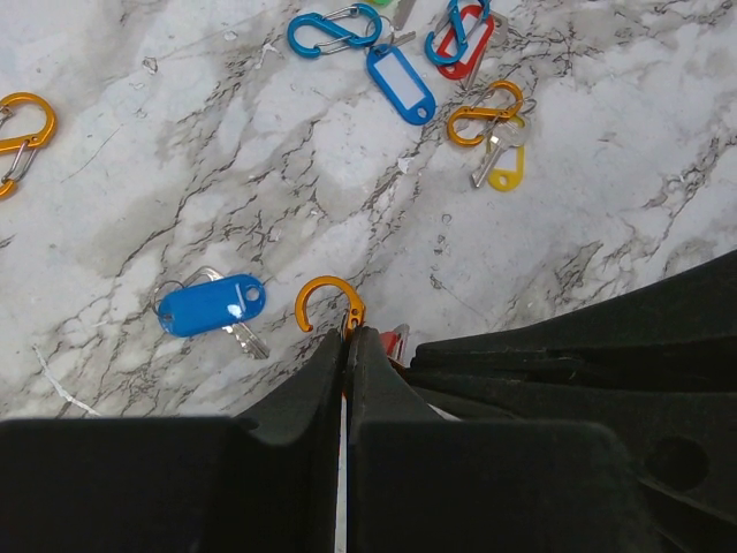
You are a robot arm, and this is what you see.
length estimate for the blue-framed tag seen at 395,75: 4.9 centimeters.
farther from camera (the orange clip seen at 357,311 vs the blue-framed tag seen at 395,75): The blue-framed tag.
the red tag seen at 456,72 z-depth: 25.3 centimeters.
